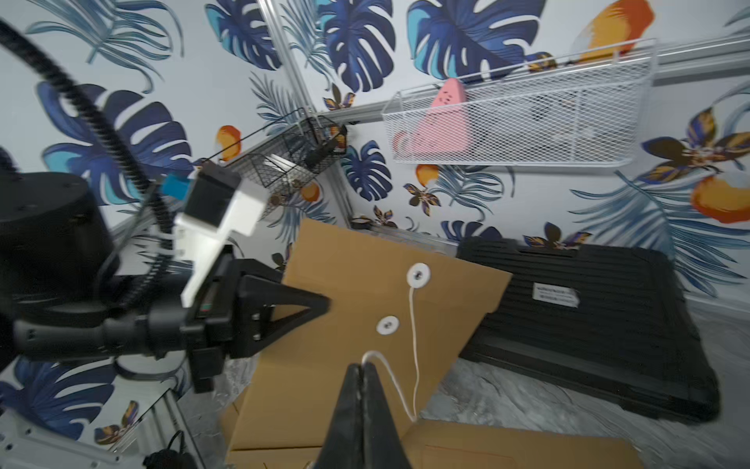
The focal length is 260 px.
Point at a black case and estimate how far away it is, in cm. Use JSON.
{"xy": [618, 349], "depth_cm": 39.4}
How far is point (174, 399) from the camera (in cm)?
66.1
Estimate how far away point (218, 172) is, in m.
0.180
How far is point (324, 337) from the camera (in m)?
0.267
